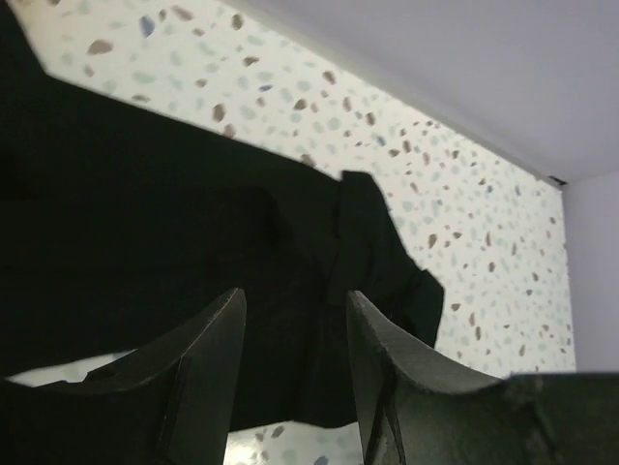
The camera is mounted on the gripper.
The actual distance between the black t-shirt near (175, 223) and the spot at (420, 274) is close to 12 inches.
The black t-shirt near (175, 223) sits 14 inches from the camera.
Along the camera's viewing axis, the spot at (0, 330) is 10 inches out.
